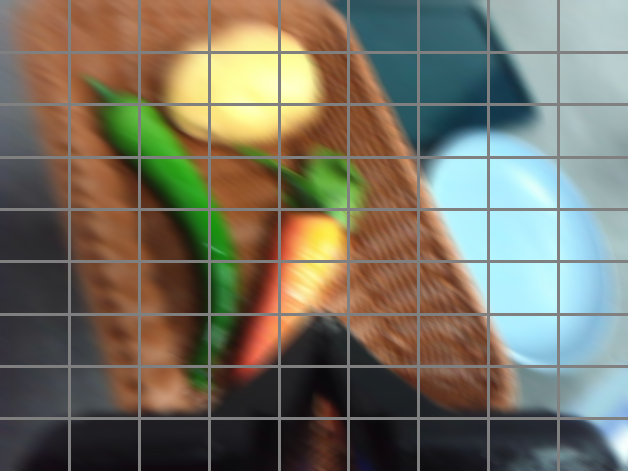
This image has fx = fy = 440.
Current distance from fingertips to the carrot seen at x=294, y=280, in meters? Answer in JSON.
{"value_m": 0.110}
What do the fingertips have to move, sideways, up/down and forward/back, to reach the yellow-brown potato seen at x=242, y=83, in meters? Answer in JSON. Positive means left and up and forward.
{"left_m": 0.042, "up_m": 0.064, "forward_m": 0.140}
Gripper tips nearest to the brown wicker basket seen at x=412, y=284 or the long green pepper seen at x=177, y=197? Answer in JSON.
{"value": "long green pepper"}
